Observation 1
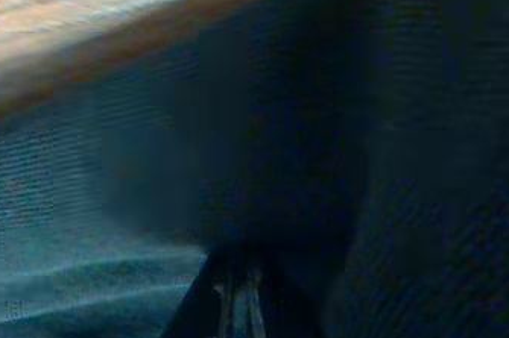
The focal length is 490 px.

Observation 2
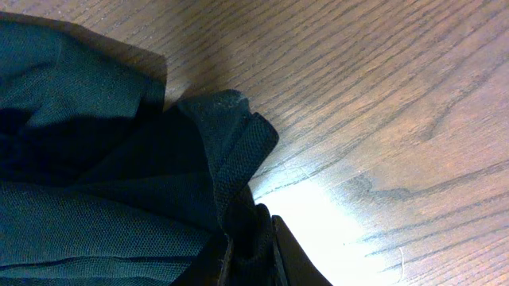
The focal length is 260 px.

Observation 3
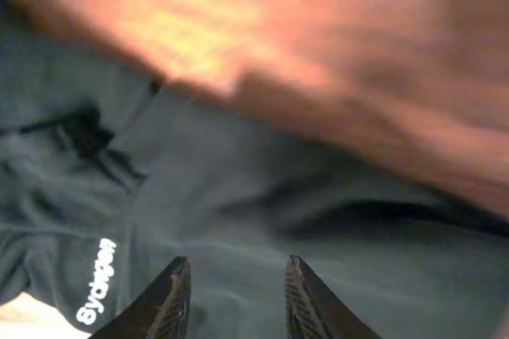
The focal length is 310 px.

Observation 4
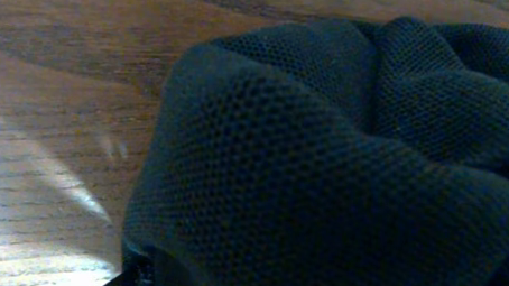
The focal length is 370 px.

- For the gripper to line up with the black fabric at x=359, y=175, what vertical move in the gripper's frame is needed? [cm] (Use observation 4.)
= 4.6 up
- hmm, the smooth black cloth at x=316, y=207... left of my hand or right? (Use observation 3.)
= right
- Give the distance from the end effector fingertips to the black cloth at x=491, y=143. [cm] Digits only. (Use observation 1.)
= 5.4
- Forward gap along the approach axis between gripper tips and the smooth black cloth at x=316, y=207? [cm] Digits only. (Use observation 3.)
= 7.4
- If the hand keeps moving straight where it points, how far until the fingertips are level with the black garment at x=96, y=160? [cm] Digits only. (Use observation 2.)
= 6.4
